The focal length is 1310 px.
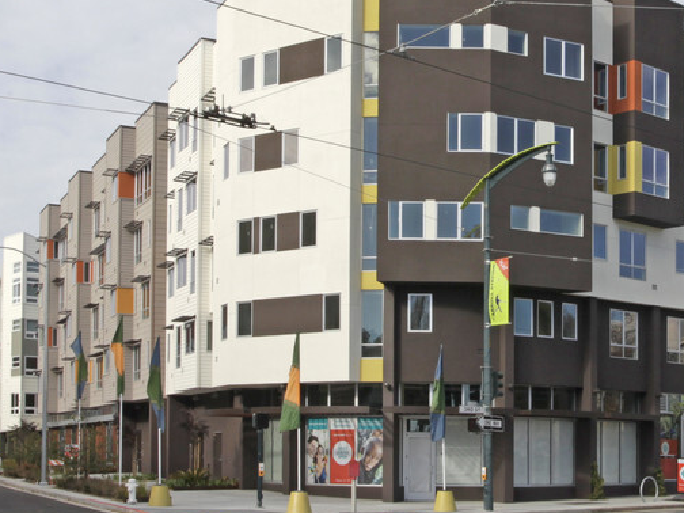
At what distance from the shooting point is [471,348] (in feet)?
142

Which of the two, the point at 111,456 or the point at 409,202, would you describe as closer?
the point at 409,202

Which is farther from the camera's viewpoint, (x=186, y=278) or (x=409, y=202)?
(x=186, y=278)

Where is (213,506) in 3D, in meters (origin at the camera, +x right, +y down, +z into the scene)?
(-3.47, 6.94, 38.51)

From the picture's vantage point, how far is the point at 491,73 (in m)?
42.2

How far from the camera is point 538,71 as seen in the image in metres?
43.2

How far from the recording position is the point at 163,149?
6361cm

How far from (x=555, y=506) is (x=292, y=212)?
45.6 ft

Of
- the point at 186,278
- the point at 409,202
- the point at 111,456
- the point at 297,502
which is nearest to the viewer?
the point at 297,502

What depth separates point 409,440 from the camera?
4377 centimetres

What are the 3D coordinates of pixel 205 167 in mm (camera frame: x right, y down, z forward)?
(-5437, -3640, 54384)

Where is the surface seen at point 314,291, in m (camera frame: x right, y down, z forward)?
(-0.88, 1.13, 44.93)

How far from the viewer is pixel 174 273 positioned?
58.2 m

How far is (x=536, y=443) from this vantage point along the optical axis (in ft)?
148

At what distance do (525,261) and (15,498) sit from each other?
1847 cm

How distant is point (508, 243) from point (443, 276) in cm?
236

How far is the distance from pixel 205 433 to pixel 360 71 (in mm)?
18412

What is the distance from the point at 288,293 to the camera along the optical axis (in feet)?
151

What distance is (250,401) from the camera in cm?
5095

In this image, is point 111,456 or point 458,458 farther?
point 111,456

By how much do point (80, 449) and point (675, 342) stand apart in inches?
1202

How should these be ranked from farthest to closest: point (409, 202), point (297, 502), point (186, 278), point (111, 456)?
point (111, 456) → point (186, 278) → point (409, 202) → point (297, 502)

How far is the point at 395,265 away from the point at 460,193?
10.2 ft
